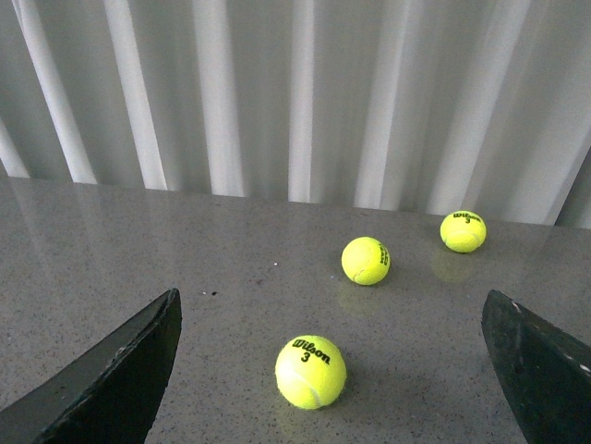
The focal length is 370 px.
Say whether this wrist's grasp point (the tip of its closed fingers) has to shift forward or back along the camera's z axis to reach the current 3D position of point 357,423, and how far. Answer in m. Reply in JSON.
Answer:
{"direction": "forward", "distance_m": 0.242}

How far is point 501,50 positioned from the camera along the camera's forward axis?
55.4 centimetres

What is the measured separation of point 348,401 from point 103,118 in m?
0.66

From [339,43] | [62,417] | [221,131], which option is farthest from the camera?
[221,131]

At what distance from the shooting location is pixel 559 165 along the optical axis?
0.64 m

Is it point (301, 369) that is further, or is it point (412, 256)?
point (412, 256)

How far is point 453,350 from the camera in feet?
1.39

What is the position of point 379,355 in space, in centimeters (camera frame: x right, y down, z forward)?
(9.5, 14.4, 41.3)

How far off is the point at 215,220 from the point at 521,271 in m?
0.51

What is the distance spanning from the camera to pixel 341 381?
340 millimetres

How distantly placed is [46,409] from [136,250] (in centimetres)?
54.5

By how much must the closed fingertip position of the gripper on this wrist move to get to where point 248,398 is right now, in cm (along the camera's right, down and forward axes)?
(-5.4, 14.6, 25.9)

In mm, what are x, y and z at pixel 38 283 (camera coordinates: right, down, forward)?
(-344, 75, 489)

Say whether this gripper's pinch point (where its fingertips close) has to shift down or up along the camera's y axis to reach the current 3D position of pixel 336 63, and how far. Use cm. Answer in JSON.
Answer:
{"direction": "up", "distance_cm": 28.6}

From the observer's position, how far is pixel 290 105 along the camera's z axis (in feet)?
2.09

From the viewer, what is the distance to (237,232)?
62.4 cm

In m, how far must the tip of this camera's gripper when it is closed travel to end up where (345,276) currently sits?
0.44

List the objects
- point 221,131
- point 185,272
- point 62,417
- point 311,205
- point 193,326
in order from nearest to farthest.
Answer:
1. point 62,417
2. point 193,326
3. point 185,272
4. point 221,131
5. point 311,205

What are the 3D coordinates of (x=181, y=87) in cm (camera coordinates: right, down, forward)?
(-20.2, -24.8, 65.2)

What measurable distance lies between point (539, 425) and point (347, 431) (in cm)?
29.4

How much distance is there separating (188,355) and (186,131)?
445 mm

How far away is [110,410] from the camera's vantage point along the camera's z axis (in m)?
0.07

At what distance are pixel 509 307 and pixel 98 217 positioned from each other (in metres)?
0.68

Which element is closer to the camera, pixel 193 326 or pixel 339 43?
pixel 193 326

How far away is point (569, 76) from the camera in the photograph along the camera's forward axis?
570 mm

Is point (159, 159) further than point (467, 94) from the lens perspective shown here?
Yes

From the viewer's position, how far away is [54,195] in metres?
0.71
